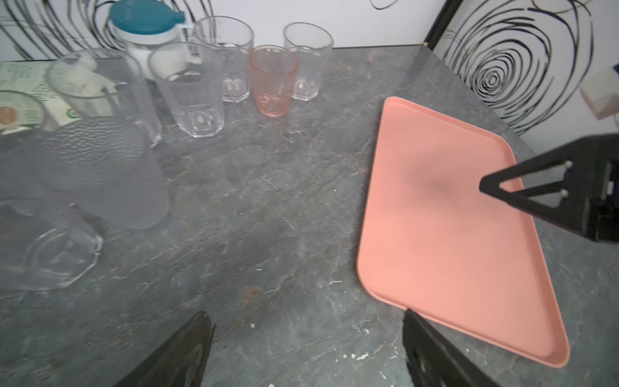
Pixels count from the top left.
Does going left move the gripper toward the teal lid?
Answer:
Yes.
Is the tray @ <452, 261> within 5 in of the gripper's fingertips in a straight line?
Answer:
No.
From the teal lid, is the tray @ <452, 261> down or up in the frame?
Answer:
down
